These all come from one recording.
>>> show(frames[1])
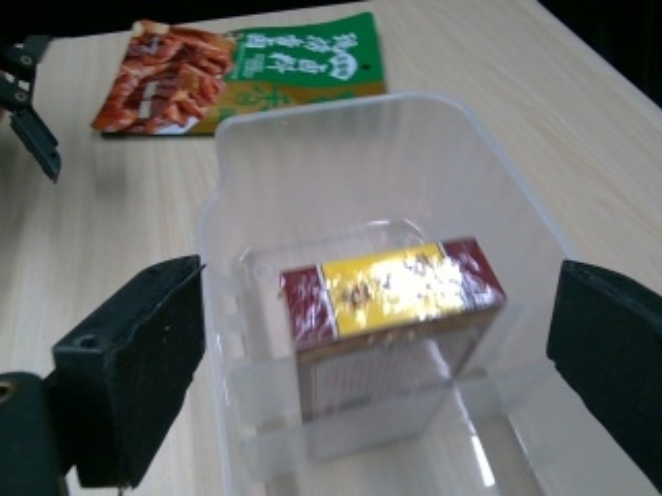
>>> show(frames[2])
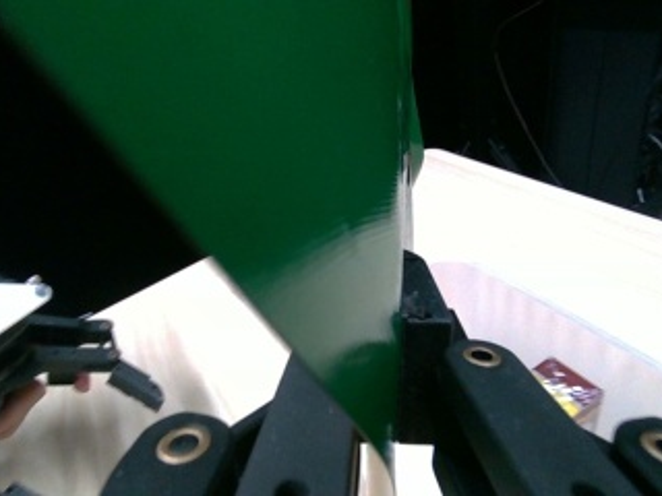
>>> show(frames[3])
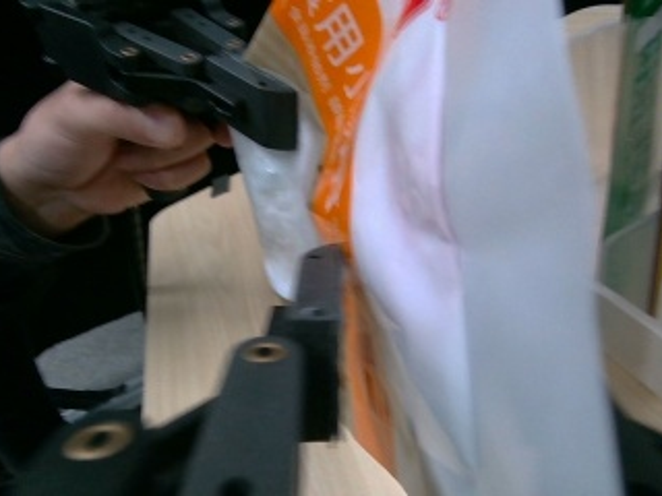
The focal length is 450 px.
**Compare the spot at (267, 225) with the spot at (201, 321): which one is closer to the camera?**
The spot at (267, 225).

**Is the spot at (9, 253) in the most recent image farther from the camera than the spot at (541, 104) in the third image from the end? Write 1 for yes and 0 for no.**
0

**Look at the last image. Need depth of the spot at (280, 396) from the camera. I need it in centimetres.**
6.3 cm.

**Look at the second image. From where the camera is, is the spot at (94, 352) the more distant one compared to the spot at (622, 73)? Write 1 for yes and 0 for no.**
0

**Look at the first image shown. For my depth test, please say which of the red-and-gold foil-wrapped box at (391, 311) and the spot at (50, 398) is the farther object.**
The red-and-gold foil-wrapped box at (391, 311).

